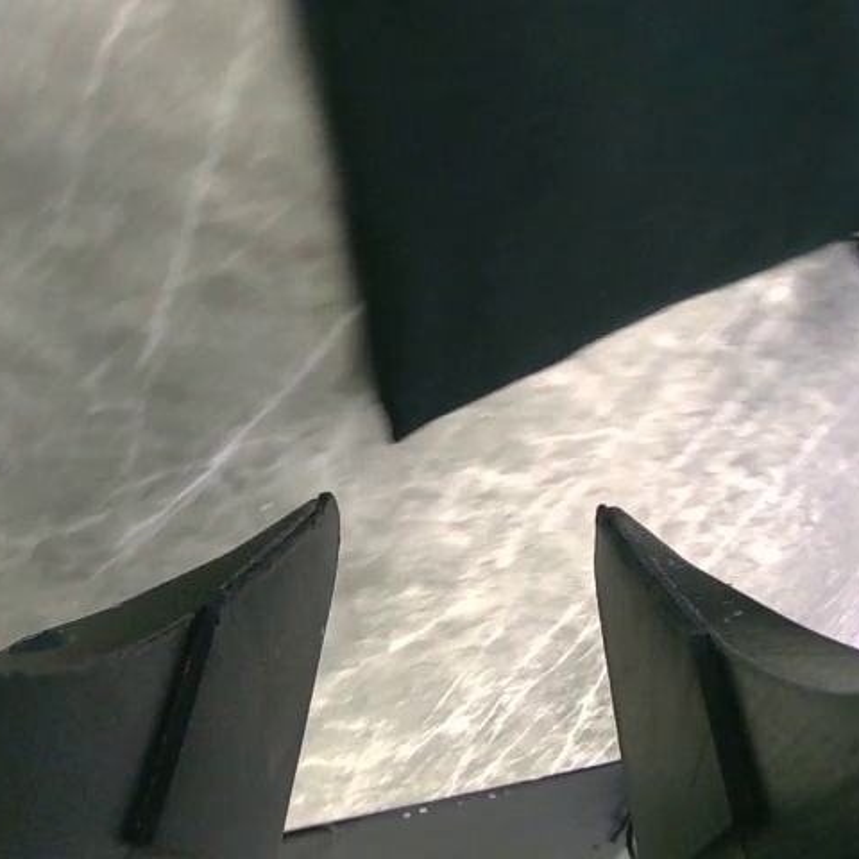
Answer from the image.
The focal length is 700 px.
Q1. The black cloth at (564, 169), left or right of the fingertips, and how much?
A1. right by 2.5 cm

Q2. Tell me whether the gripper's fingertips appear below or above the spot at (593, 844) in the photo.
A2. above

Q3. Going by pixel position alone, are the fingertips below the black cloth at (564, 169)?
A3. yes

